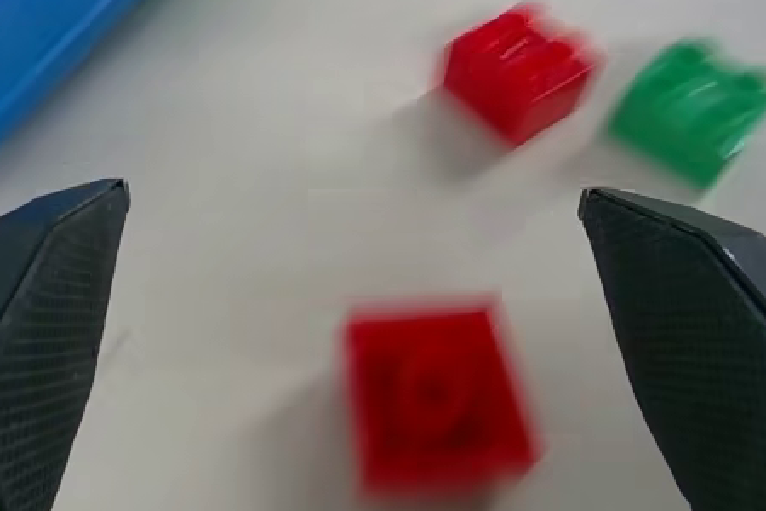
Please give distance of the red block located at (434, 392) from the green block located at (691, 109). Measure in centimeters. Answer in a sentence. Answer: The red block located at (434, 392) and the green block located at (691, 109) sit about 11.1 centimetres from each other.
Planning a pinch grasp on the green block located at (691, 109): how wide is it in centimeters? Answer in a sentence. Answer: Measured across, the green block located at (691, 109) comes to 3.1 centimetres.
At what distance from the camera does the red block located at (434, 392) appear in centimeters? Answer in a sentence. Answer: The z-distance from the camera to the red block located at (434, 392) is 12.5 centimetres.
What's the distance to the green block located at (691, 109) from the camera position in centimeters? Answer in a sentence. Answer: From where the picture was taken, the green block located at (691, 109) is about 17.8 centimetres away.
